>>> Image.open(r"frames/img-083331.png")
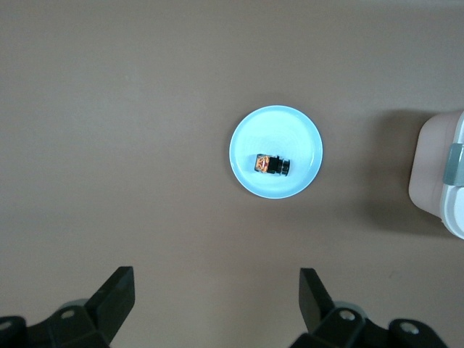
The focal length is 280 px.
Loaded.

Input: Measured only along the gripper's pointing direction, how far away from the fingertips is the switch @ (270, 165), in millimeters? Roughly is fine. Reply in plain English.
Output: Along the tool axis, the switch @ (270, 165) sits beyond the tool tip by 393 mm.
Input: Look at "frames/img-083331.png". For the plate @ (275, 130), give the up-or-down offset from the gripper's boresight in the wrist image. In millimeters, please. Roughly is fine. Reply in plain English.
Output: Aligning the fingers with the plate @ (275, 130), as seen in the wrist camera, takes a vertical move of 121 mm up.
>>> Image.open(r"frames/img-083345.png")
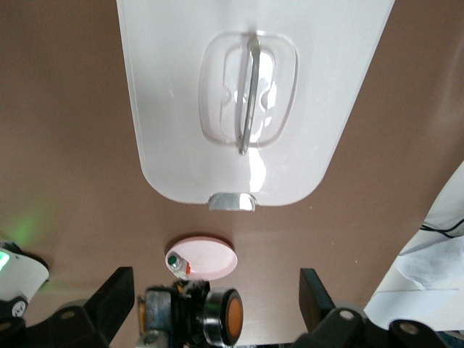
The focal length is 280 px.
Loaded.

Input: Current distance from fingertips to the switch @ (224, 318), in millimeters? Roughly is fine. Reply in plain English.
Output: Right now, the switch @ (224, 318) is 53 mm from the gripper tips.
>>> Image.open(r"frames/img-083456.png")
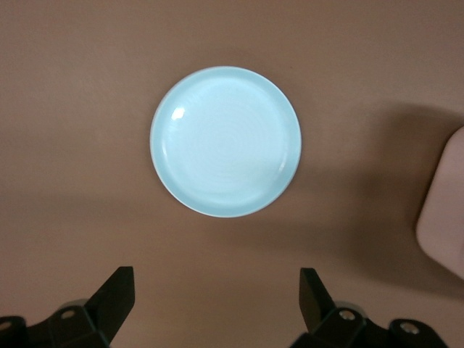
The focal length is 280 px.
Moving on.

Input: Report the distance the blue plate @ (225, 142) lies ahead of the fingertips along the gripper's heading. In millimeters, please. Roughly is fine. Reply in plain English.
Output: The forward offset of the blue plate @ (225, 142) from the gripper's fingertips along the gripper's pointing direction is 208 mm.
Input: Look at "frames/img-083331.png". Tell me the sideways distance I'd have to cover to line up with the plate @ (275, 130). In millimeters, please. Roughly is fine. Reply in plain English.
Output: The lateral move that lines the hand up with the plate @ (275, 130) is 92 mm right.
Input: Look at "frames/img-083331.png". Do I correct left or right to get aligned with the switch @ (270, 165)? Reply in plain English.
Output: Relative to the end effector, the switch @ (270, 165) falls on the right.
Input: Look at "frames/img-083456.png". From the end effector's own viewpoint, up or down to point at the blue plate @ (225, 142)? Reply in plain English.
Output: Aiming the end effector at the blue plate @ (225, 142) requires, in the camera image, a move up.
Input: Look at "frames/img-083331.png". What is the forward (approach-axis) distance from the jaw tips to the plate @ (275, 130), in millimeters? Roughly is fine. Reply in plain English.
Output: Measured along the approach axis, the fingertips are short of the plate @ (275, 130) by 419 mm.
